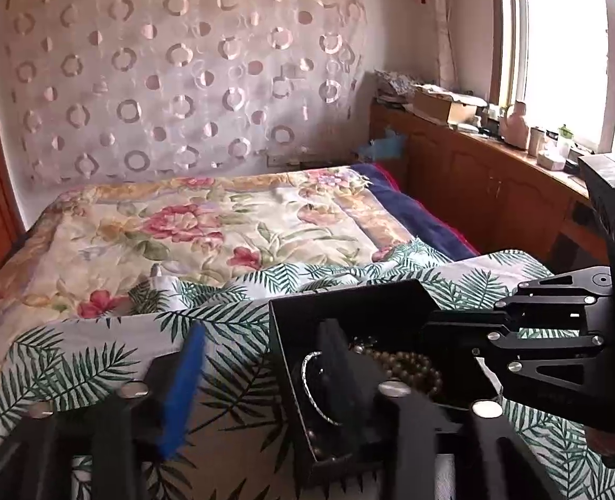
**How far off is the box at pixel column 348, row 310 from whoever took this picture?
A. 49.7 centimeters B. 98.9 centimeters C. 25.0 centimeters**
C. 25.0 centimeters

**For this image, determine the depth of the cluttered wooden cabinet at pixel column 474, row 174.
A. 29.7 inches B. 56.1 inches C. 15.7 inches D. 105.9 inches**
B. 56.1 inches

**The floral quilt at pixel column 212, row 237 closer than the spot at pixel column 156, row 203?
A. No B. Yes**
B. Yes

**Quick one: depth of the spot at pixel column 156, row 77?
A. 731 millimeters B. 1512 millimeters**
B. 1512 millimeters

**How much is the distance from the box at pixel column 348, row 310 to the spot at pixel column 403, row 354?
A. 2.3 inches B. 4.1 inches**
A. 2.3 inches

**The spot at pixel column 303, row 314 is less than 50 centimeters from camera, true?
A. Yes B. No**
A. Yes

